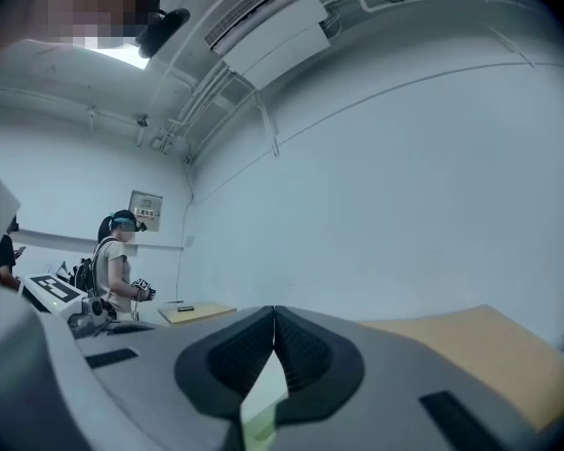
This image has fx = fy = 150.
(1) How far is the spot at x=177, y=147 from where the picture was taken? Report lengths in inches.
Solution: Estimated at 84.5 inches.
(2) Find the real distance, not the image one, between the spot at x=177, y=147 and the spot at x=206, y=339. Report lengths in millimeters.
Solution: Roughly 3047 millimeters.
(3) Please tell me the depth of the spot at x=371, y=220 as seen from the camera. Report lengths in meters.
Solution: Somewhere near 0.811 meters.
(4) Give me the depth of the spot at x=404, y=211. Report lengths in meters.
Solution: 0.711 meters or so.
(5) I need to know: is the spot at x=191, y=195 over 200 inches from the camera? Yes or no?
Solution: No.
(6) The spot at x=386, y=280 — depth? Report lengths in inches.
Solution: That's 28.2 inches.
